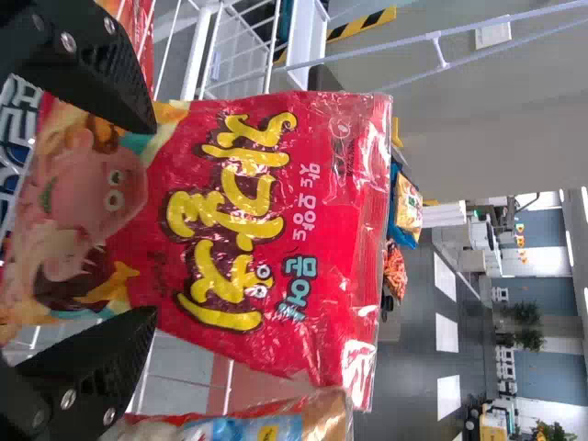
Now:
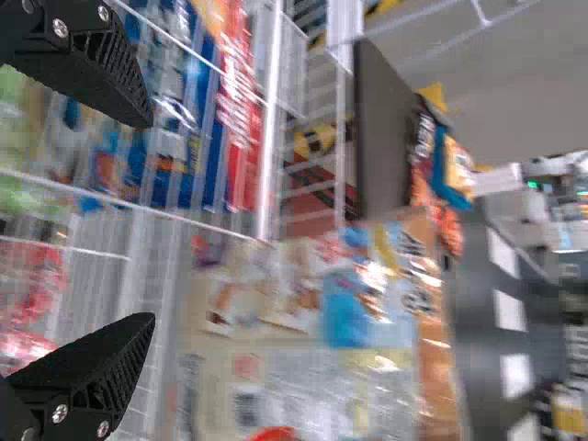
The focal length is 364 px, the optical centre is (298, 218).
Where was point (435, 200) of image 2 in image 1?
[385, 241]
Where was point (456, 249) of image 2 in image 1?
[399, 290]
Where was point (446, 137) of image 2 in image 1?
[400, 175]
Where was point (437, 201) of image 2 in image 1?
[387, 241]
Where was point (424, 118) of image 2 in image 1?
hidden
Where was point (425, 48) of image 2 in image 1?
[385, 81]
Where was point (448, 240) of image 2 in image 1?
[393, 281]
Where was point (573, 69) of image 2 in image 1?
[521, 121]
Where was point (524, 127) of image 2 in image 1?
[473, 169]
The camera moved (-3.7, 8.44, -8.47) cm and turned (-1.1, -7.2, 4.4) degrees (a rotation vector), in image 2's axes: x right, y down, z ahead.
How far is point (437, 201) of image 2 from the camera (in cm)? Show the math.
Match in image 1: (387, 241)
Lens distortion: small
Without the rotation = (387, 241) rotated by (1.1, 7.2, -4.4) degrees = (438, 226)
Parallax in y = 226 - 201 = 25 px
Pixels from centre = 226 - 218 = 8 px
Depth = (focal length · move down - pixels from centre · move ahead) / parallax = (364 · 8.44 - 8 · (-8.47)) / 25 = (3072.16 - (-67.76)) / 25 = 3139.92 / 25 = 125.6 cm
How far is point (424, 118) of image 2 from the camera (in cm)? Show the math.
Match in image 1: hidden, so can't triangulate
Depth by eye ≈ 124.1 cm
